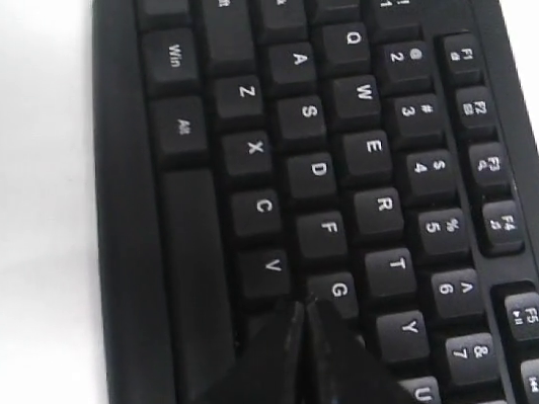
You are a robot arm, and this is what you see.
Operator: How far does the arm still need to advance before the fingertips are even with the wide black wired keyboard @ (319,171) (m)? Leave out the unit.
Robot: 0.05
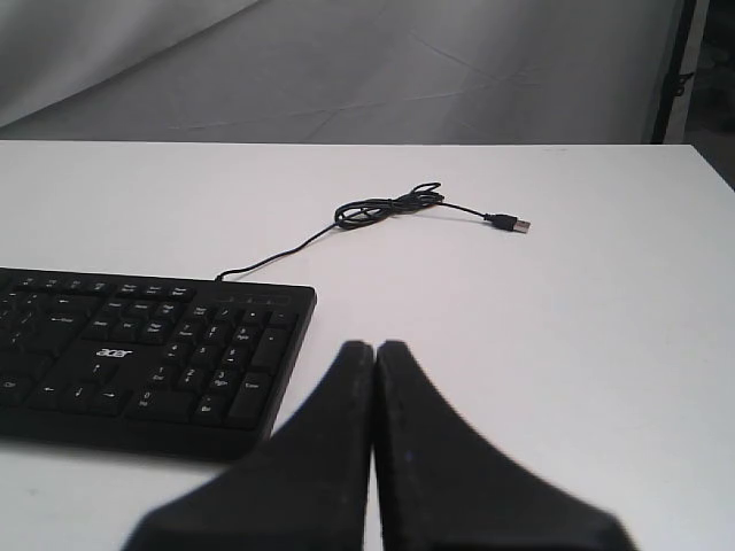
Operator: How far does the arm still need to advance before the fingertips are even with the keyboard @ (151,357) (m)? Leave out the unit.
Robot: 0.21
